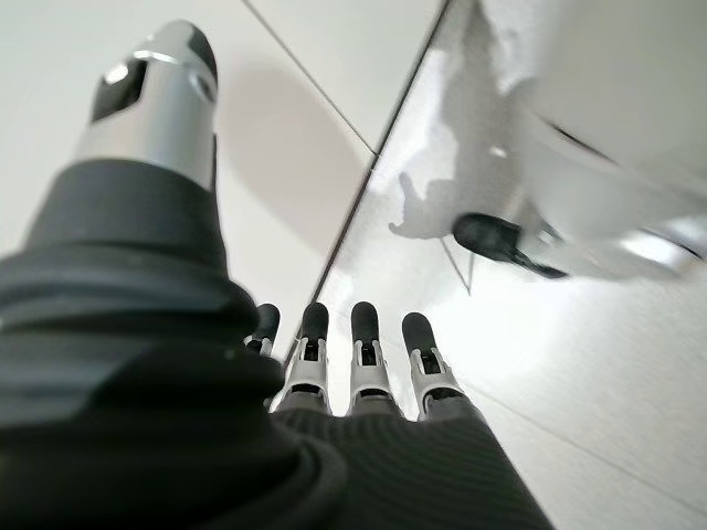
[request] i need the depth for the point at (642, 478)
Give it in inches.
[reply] 20.4in
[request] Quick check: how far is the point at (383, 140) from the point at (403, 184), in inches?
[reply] 3.6in
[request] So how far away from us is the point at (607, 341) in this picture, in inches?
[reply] 21.3in
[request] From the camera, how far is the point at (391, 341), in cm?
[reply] 63.3cm
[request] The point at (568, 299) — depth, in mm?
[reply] 559mm
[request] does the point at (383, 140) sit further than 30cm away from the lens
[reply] yes
